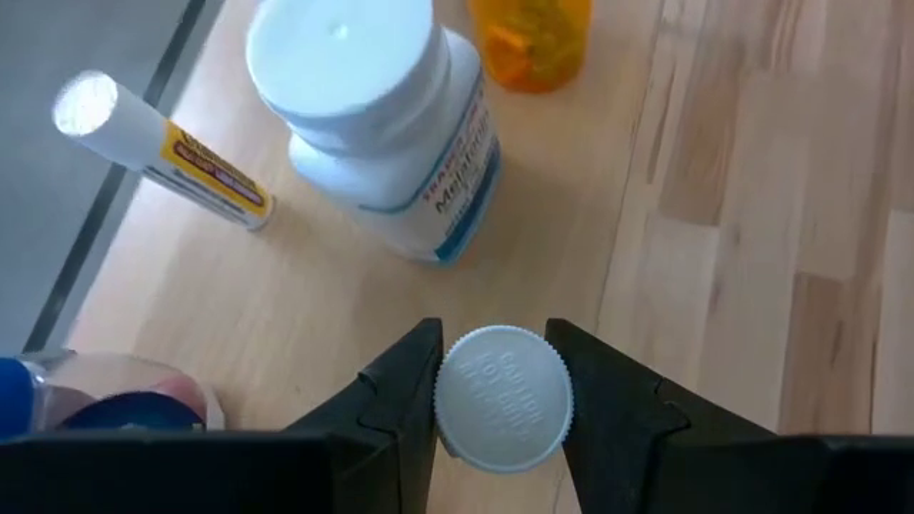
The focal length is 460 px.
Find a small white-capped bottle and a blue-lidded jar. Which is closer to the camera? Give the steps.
Small white-capped bottle: pixel (501, 397), depth ≈ 8.4 cm
Blue-lidded jar: pixel (86, 407), depth ≈ 10.9 cm
Compare the depths: 8.4 < 10.9
Closer to the camera: small white-capped bottle
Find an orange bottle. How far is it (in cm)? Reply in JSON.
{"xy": [531, 34], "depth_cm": 14.7}
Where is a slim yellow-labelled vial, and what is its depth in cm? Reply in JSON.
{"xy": [170, 143], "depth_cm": 13.4}
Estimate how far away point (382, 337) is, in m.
0.156
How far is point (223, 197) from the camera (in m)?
0.159
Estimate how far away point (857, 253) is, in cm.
26.9
